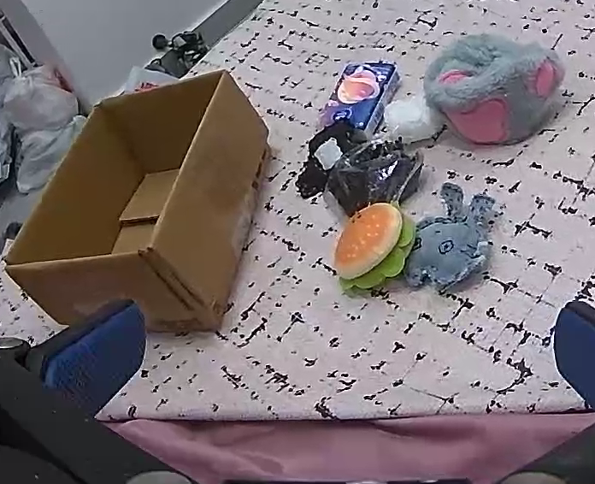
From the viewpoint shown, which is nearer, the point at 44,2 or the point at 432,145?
the point at 432,145

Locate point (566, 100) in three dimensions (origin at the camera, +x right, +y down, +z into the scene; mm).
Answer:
(207, -106, 453)

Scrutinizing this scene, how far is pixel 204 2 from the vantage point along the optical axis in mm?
1743

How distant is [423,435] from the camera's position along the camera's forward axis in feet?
1.097

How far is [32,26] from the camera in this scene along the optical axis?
148.8 cm

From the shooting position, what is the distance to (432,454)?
0.327 meters

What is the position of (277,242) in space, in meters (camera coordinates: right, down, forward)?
(-0.016, 0.000, 0.507)

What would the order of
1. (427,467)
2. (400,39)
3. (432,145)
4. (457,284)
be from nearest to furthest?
(427,467) < (457,284) < (432,145) < (400,39)

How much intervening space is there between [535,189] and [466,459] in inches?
7.38

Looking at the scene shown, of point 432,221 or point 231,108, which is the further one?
point 231,108

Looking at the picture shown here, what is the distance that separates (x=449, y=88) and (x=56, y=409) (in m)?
0.402

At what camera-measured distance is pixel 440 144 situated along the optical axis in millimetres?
486

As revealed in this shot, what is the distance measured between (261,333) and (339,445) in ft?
0.386

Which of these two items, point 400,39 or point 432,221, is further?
point 400,39

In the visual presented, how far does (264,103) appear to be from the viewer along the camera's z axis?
0.636 m

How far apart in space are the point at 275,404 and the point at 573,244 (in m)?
0.205

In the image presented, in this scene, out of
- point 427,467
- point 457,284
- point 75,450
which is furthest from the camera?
point 457,284

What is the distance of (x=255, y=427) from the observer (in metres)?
0.383

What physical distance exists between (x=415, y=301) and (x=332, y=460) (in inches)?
4.53

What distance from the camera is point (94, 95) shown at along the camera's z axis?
163.3 centimetres

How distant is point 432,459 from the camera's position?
324mm

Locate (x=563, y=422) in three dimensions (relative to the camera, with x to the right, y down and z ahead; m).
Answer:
(0.134, 0.097, 0.301)

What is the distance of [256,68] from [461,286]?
395 millimetres
